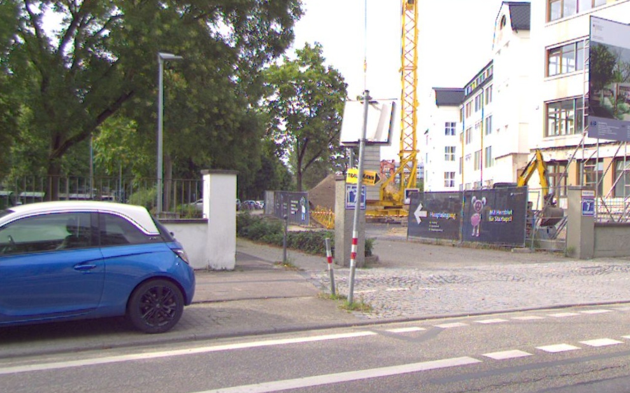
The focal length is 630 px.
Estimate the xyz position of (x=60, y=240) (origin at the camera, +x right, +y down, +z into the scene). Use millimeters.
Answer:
(-2761, 468, 7030)

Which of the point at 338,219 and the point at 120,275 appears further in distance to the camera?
the point at 338,219

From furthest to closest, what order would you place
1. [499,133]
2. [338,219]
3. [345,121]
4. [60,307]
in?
[499,133] → [338,219] → [345,121] → [60,307]

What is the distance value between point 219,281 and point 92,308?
12.0 ft

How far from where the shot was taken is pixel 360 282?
36.5ft

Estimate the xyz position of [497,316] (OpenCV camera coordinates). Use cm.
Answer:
(251, 158, 842)

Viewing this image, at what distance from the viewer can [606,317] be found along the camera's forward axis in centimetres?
820

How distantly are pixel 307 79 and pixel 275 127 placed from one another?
12.9 ft

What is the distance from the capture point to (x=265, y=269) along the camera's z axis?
12286mm

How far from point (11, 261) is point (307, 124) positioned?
1357 inches

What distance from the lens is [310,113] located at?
44438 millimetres

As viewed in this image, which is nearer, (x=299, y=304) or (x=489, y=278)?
(x=299, y=304)

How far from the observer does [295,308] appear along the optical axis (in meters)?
8.73

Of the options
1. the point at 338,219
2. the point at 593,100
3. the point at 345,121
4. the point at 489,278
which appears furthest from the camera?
the point at 593,100

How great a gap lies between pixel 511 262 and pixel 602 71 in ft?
24.1

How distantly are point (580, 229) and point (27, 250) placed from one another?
48.3 feet

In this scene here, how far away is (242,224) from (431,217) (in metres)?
7.33

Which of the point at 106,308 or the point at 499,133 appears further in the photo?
the point at 499,133

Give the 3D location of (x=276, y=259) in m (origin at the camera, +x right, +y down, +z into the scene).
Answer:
(-0.82, 1.30, 13.52)

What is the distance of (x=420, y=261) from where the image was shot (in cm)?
1489

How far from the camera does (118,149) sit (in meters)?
38.0

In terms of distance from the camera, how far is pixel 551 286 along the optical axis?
1185 cm

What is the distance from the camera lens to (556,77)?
43539mm
